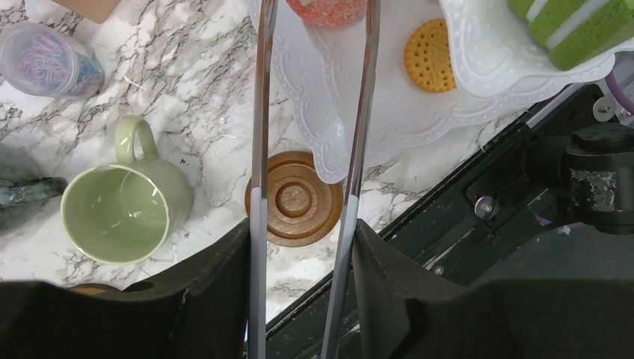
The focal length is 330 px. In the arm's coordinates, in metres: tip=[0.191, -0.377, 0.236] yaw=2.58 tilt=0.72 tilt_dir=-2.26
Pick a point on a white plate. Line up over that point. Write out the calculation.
White plate: pixel (498, 57)
Going straight down, the gripper lands at: (290, 171)
Gap right in the image: about 0.055 m
Gap up in the image: about 0.064 m
Image right, in the arm's axes = (cos(yaw), sin(yaw)) = (cos(2.58), sin(2.58)) = (-0.846, 0.533)
Image up, in the arm's axes = (-sin(yaw), cos(yaw)) = (-0.533, -0.846)
Move = gap right * image right + gap up * image up = 0.055 * (-0.846, 0.533) + 0.064 * (-0.533, -0.846) = (-0.081, -0.025) m
Target = tip + move = (0.191, -0.377) + (-0.081, -0.025) = (0.110, -0.402) m
Distance to move = sqrt((-0.081)^2 + (-0.025)^2) = 0.085 m
Lined up already (within 0.02 m)? 0.085 >= 0.02, so no
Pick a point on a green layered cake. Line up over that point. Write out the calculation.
Green layered cake: pixel (579, 28)
Going straight down, the gripper lands at: (290, 171)
Gap right in the image: about 0.070 m
Gap up in the image: about 0.070 m
Image right, in the arm's axes = (cos(yaw), sin(yaw)) = (cos(2.58), sin(2.58)) = (-0.846, 0.533)
Image up, in the arm's axes = (-sin(yaw), cos(yaw)) = (-0.533, -0.846)
Move = gap right * image right + gap up * image up = 0.070 * (-0.846, 0.533) + 0.070 * (-0.533, -0.846) = (-0.097, -0.022) m
Target = tip + move = (0.191, -0.377) + (-0.097, -0.022) = (0.094, -0.399) m
Distance to move = sqrt((-0.097)^2 + (-0.022)^2) = 0.099 m
Lined up already (within 0.02 m)? 0.099 >= 0.02, so no
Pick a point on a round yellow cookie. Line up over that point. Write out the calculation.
Round yellow cookie: pixel (428, 60)
Going straight down, the gripper lands at: (290, 171)
Gap right in the image: about 0.088 m
Gap up in the image: about 0.090 m
Image right, in the arm's axes = (cos(yaw), sin(yaw)) = (cos(2.58), sin(2.58)) = (-0.846, 0.533)
Image up, in the arm's axes = (-sin(yaw), cos(yaw)) = (-0.533, -0.846)
Move = gap right * image right + gap up * image up = 0.088 * (-0.846, 0.533) + 0.090 * (-0.533, -0.846) = (-0.122, -0.029) m
Target = tip + move = (0.191, -0.377) + (-0.122, -0.029) = (0.069, -0.406) m
Distance to move = sqrt((-0.122)^2 + (-0.029)^2) = 0.125 m
Lined up already (within 0.02 m)? 0.125 >= 0.02, so no
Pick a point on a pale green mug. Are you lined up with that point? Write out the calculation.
Pale green mug: pixel (128, 198)
Going straight down, the gripper lands at: (290, 171)
Gap right in the image: about -0.171 m
Gap up in the image: about -0.027 m
Image right, in the arm's axes = (cos(yaw), sin(yaw)) = (cos(2.58), sin(2.58)) = (-0.846, 0.533)
Image up, in the arm's axes = (-sin(yaw), cos(yaw)) = (-0.533, -0.846)
Move = gap right * image right + gap up * image up = -0.171 * (-0.846, 0.533) + (-0.027) * (-0.533, -0.846) = (0.159, -0.068) m
Target = tip + move = (0.191, -0.377) + (0.159, -0.068) = (0.350, -0.445) m
Distance to move = sqrt(0.159^2 + (-0.068)^2) = 0.173 m
Lined up (within 0.02 m)? 0.173 >= 0.02, so no
